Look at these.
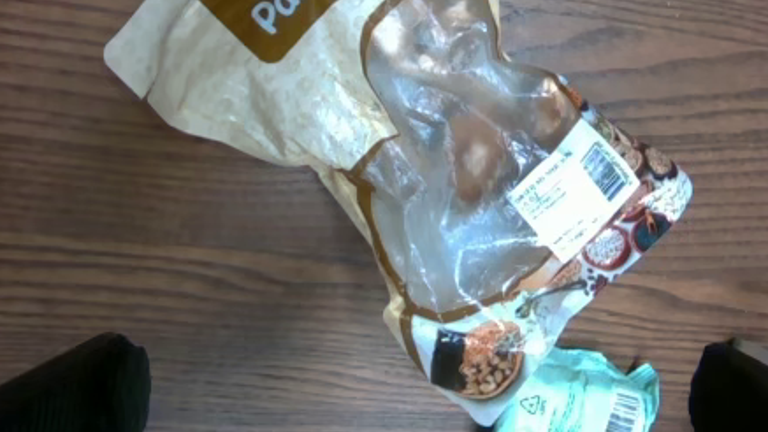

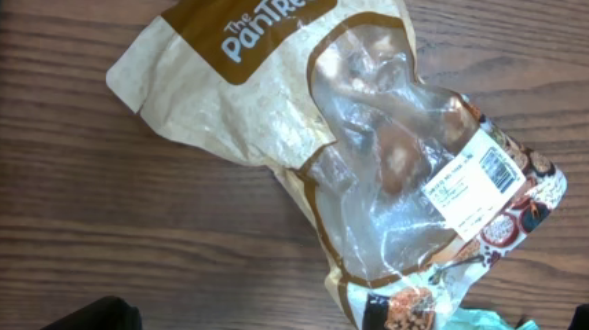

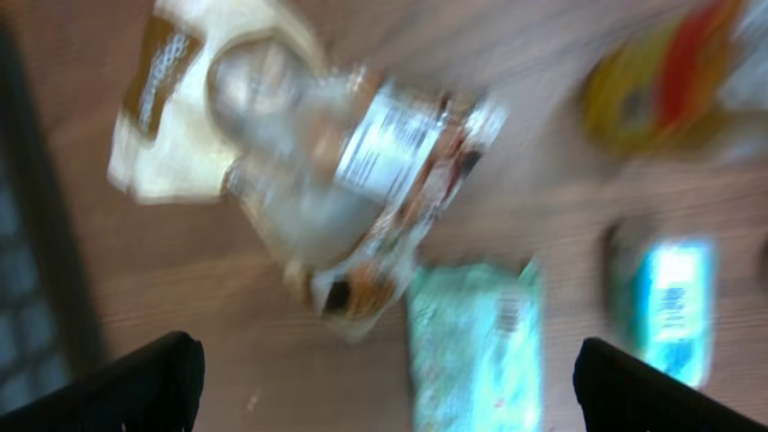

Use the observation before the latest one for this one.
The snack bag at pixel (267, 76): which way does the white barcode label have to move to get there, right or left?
Left

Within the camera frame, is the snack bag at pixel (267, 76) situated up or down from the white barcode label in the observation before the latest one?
Up

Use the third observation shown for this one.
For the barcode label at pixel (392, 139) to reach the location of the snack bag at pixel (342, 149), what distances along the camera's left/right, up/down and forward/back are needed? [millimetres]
27 millimeters left, 4 millimeters down, 6 millimeters forward

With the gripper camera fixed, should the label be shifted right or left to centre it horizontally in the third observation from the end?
Left

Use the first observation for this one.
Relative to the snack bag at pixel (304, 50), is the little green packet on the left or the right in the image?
Right

